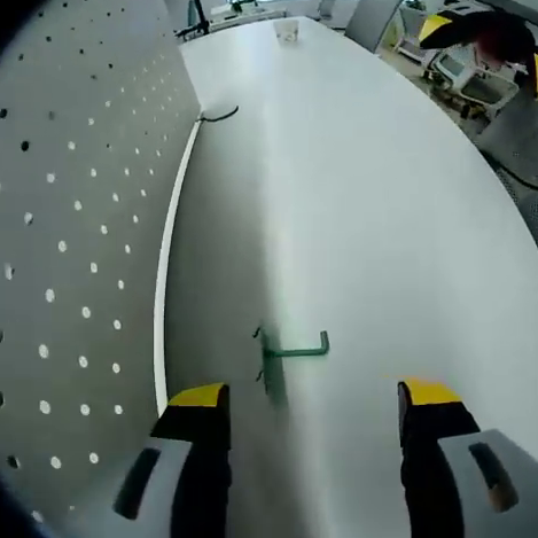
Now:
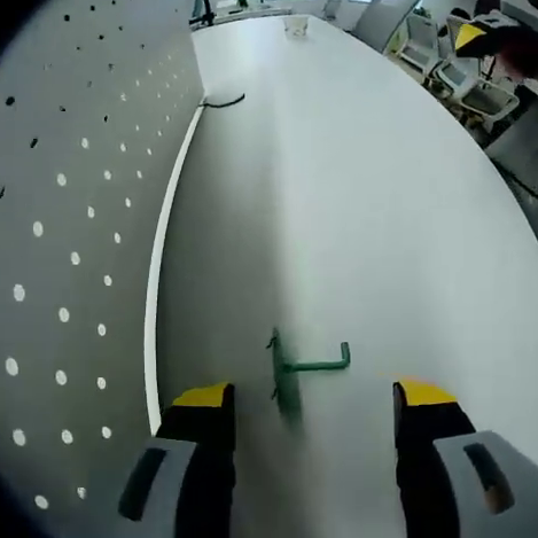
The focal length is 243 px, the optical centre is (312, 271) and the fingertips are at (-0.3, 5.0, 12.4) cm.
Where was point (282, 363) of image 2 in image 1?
[266, 350]
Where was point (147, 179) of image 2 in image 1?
[151, 197]
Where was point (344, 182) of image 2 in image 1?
[331, 185]
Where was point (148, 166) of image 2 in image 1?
[151, 186]
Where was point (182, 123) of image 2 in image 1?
[180, 141]
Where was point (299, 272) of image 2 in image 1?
[285, 271]
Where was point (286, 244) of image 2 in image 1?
[275, 247]
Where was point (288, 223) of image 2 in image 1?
[278, 227]
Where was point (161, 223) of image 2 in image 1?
[165, 239]
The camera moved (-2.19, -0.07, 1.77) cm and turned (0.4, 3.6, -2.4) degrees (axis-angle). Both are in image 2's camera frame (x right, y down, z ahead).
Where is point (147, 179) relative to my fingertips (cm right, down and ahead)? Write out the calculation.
Same point in image 1: (151, 197)
Lens distortion: large, but it mostly cancels out here
Corrected for the turn = (151, 197) rotated by (-0.4, -3.6, 2.4) degrees = (132, 188)
Disparity in x = 132 - 147 = -15 px
Pixels from centre = 132 - 312 = -180 px
Depth = (focal length * move right - pixels from centre * move ahead) / disparity = (243 * (-2.19) - (-180) * 1.77) / (-15) = (-532.17 - (-318.6)) / (-15) = -213.57 / (-15) = 14.2 cm
Right of the camera ≈ -12.4 cm
Down from the camera ≈ -6.9 cm
From the fingertips = (right, down, depth) - fingertips = (-12.4, -6.9, 14.2) - (-0.3, 5.0, 12.4) = (-12.1, -11.9, 1.8) cm
Between the fingers? no
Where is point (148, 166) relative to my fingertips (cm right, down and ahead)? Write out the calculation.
Same point in image 1: (151, 186)
Lens distortion: large, but it mostly cancels out here
Corrected for the turn = (151, 186) rotated by (-0.4, -3.6, 2.4) degrees = (132, 177)
Disparity in x = 132 - 148 = -16 px
Pixels from centre = 132 - 312 = -180 px
Depth = (focal length * move right - pixels from centre * move ahead) / disparity = (243 * (-2.19) - (-180) * 1.77) / (-16) = (-532.17 - (-318.6)) / (-16) = -213.57 / (-16) = 13.3 cm
Right of the camera ≈ -11.7 cm
Down from the camera ≈ -7.5 cm
From the fingertips = (right, down, depth) - fingertips = (-11.7, -7.5, 13.3) - (-0.3, 5.0, 12.4) = (-11.4, -12.5, 0.9) cm
Between the fingers? no
